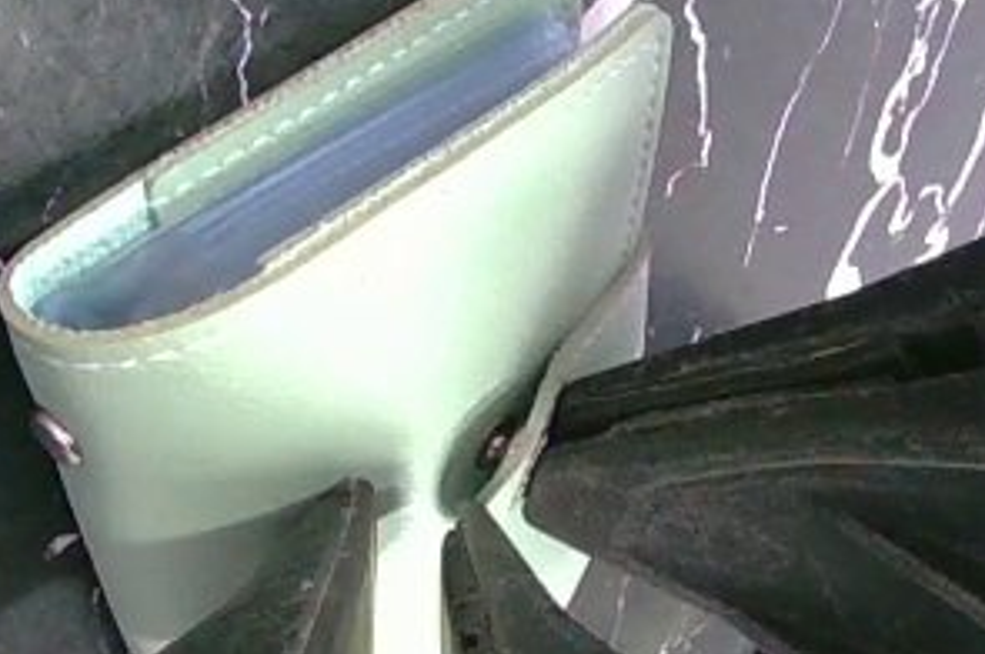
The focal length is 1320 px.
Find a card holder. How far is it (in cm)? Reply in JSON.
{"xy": [355, 278], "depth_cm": 11.8}
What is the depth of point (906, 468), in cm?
13.0
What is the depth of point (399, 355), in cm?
13.1
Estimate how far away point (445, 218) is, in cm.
12.3
